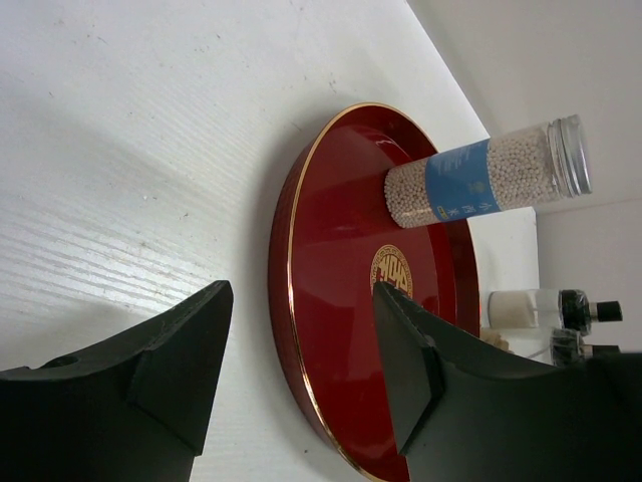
spatial distance the surface at (248, 294) to the surface at (541, 30) (cm)	54
the surface at (250, 451)/the surface at (303, 352) farther from lens	surface at (303, 352)
measured depth of the surface at (226, 98) (cm)	23
depth reading for the surface at (255, 447) (cm)	22
further back: the surface at (541, 30) or the surface at (248, 294)	surface at (541, 30)
the surface at (95, 218) distance to camera (cm)	17
the surface at (95, 218) ↔ the surface at (226, 98) distance (cm)	11
